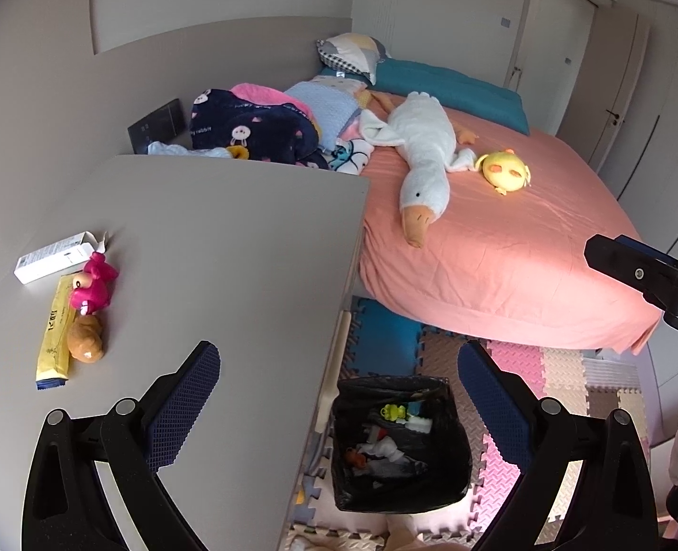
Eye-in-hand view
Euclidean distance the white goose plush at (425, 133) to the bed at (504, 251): 0.47 m
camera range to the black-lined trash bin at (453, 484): 0.59 m
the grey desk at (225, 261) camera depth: 0.27 m
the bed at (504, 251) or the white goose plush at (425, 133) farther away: the white goose plush
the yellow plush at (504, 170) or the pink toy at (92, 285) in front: the pink toy
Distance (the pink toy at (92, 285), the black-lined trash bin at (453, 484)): 0.86 m
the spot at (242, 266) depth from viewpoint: 0.27 m
